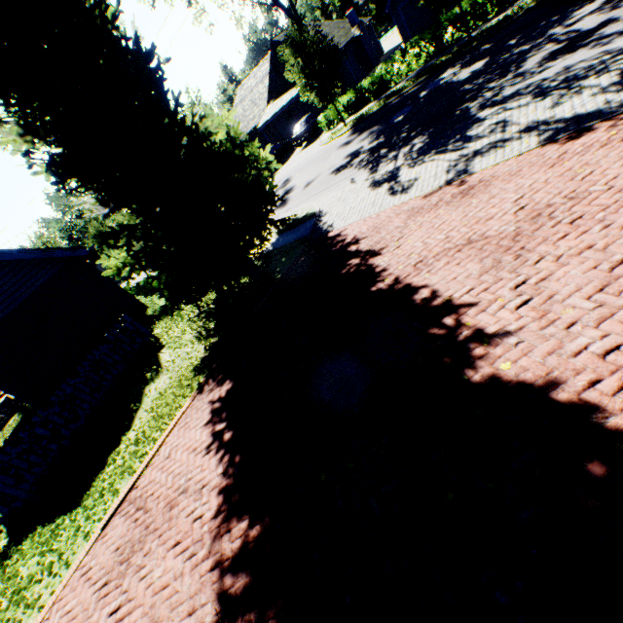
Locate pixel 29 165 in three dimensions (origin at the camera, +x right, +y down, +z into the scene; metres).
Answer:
(-7.13, -3.68, 7.88)

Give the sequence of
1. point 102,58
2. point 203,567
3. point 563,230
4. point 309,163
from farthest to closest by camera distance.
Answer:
point 309,163 > point 102,58 > point 563,230 > point 203,567

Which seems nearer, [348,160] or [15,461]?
[15,461]

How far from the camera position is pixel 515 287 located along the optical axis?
4.46m

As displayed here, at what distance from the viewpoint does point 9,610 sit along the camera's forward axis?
5828 mm

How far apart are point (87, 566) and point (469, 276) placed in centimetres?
827

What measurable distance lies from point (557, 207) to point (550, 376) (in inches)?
138

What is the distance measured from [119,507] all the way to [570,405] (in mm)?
7628

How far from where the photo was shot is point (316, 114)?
2753cm

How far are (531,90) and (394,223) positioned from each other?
5.72m

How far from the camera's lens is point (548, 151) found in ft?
22.3

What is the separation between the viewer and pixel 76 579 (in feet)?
17.5

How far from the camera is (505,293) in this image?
14.7 ft

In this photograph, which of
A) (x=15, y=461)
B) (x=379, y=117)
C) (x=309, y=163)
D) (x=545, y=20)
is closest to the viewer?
(x=15, y=461)

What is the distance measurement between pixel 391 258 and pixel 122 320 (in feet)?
29.7

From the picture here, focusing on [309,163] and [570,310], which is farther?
[309,163]

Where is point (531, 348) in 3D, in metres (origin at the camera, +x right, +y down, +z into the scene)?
(2.57, 0.43, 3.63)

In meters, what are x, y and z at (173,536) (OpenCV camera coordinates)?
(-2.09, 3.43, 4.73)

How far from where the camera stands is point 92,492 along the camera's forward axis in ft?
23.7

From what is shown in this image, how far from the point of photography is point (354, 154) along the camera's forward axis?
16.0 meters

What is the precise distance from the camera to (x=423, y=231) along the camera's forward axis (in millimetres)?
7320

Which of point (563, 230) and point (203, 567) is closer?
point (203, 567)

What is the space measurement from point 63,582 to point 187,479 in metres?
2.76
